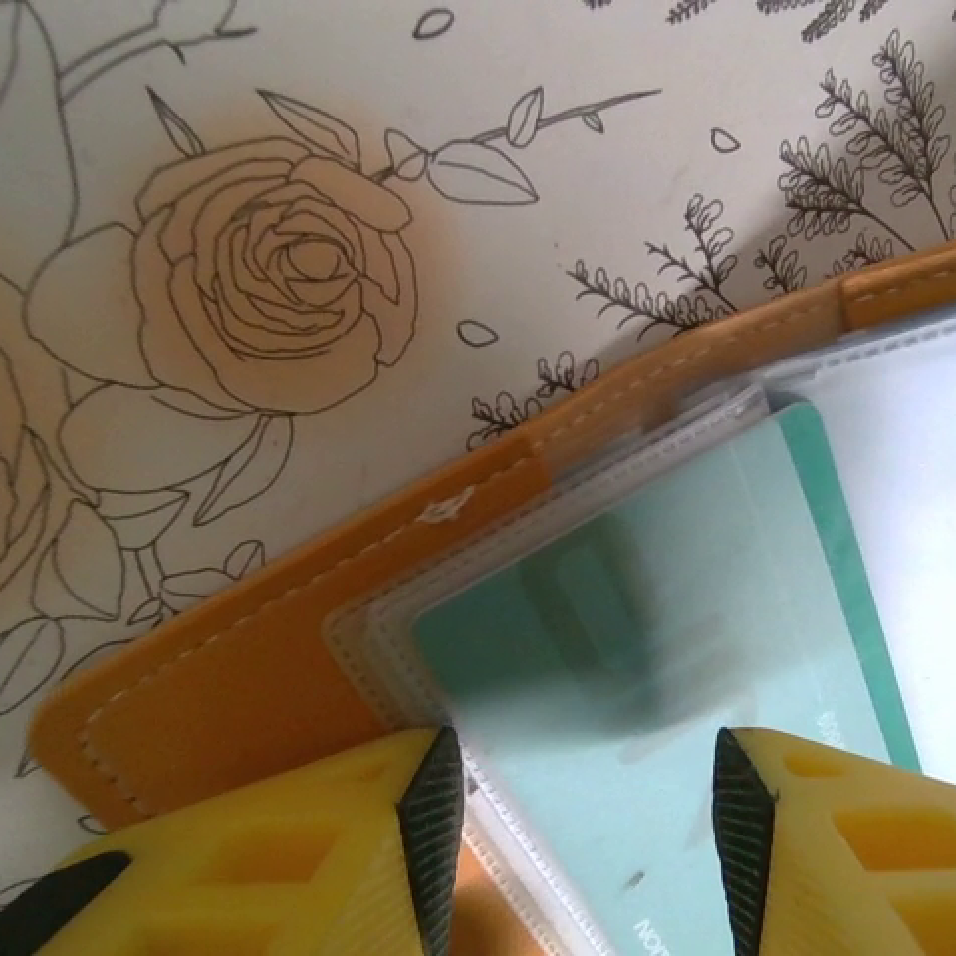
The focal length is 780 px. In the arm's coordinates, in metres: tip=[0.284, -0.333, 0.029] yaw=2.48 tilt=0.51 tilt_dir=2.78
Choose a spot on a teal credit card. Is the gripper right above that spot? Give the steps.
Teal credit card: pixel (708, 606)
Spot straight below the gripper: (574, 745)
Offset right in the image ≈ 0.018 m
Offset up in the image ≈ 0.016 m
Image right, in the arm's axes = (cos(yaw), sin(yaw)) = (cos(2.48), sin(2.48)) = (-0.789, 0.614)
Image up, in the arm's axes = (-sin(yaw), cos(yaw)) = (-0.614, -0.789)
Move = offset right × image right + offset up × image up = 0.018 × (-0.789, 0.614) + 0.016 × (-0.614, -0.789) = (-0.024, -0.002) m
Target = tip + move = (0.284, -0.333) + (-0.024, -0.002) = (0.260, -0.335) m
Length of the move = √((-0.024)² + (-0.002)²) = 0.024 m
Lined up (within 0.02 m)? 0.024 ≥ 0.02, so no
